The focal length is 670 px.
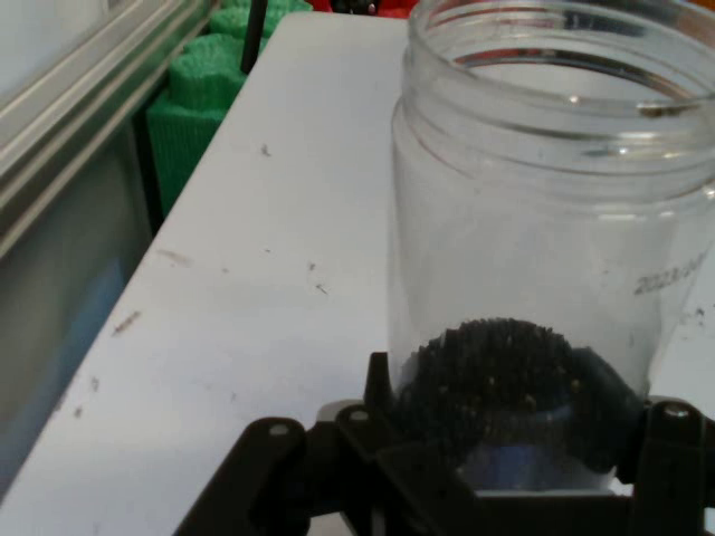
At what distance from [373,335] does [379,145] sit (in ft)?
0.632

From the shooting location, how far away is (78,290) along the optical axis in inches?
28.35

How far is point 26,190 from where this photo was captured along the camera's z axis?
18.50 inches

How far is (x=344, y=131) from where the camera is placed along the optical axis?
0.493 m

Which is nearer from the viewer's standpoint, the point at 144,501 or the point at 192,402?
the point at 144,501

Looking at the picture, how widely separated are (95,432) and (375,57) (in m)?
0.437

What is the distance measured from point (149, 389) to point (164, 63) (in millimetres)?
496

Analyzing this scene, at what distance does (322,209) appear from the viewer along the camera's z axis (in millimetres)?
411

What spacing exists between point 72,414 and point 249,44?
483mm

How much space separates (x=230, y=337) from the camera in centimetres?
32.1

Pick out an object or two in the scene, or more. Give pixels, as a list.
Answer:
- jar (559, 211)

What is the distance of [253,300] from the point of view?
34.2 cm

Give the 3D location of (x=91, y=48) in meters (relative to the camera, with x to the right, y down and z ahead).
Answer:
(-0.239, -0.197, 0.612)

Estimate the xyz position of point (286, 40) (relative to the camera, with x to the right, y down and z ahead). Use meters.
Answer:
(-0.066, -0.210, 0.625)

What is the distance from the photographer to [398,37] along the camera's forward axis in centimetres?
64.8

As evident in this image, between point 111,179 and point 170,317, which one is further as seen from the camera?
point 111,179

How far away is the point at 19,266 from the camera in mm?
601

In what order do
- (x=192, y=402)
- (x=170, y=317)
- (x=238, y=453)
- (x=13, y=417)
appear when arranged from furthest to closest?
(x=13, y=417), (x=170, y=317), (x=192, y=402), (x=238, y=453)
